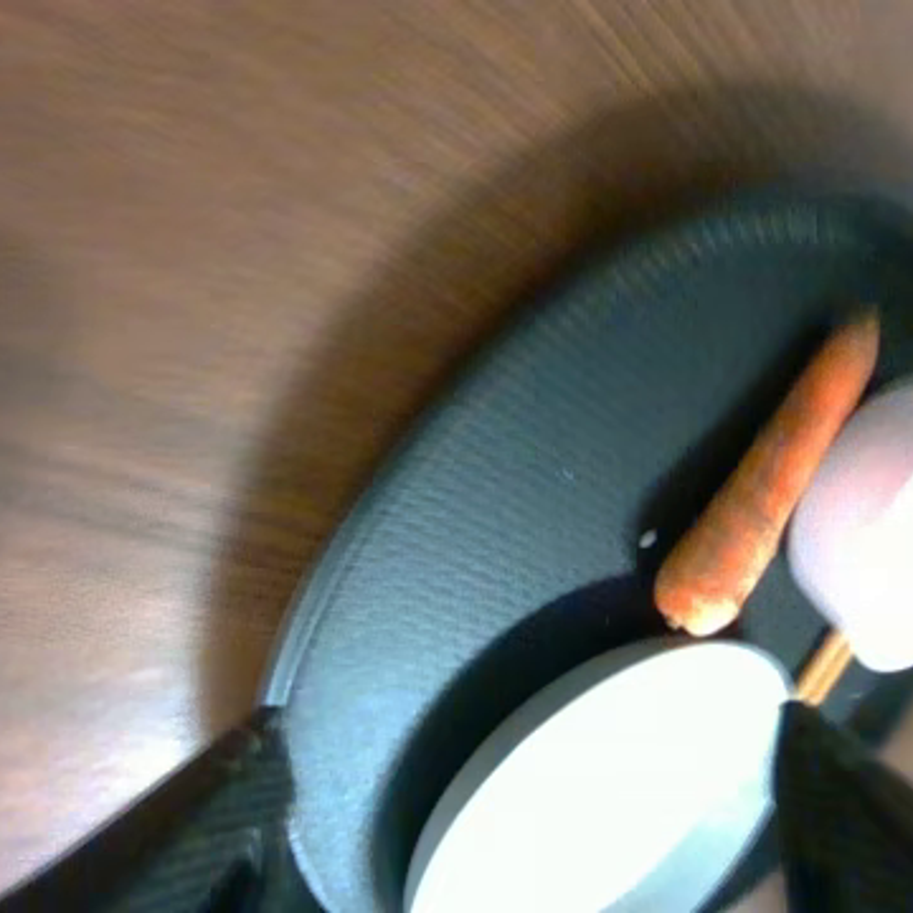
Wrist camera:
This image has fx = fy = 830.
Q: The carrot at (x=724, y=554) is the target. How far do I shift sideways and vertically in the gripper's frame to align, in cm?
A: right: 6.4 centimetres and down: 8.2 centimetres
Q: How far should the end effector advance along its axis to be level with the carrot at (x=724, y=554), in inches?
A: roughly 6.6 inches
